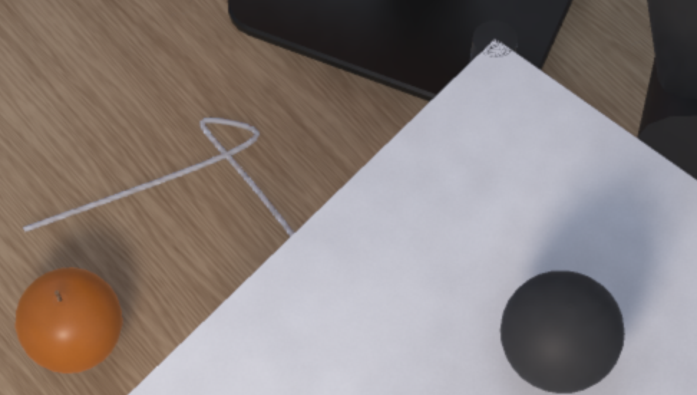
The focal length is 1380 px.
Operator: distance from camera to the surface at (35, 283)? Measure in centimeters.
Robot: 80.9 centimeters.
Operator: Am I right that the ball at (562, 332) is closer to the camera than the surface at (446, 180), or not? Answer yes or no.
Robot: Yes.
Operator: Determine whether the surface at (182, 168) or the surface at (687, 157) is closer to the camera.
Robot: The surface at (687, 157).
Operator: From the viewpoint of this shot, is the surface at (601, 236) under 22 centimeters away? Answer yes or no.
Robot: No.
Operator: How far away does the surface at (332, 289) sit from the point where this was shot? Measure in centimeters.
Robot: 51.5 centimeters.
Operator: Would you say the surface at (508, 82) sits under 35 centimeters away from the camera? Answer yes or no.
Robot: No.
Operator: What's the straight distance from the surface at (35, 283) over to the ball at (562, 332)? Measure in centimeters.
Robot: 43.2 centimeters.
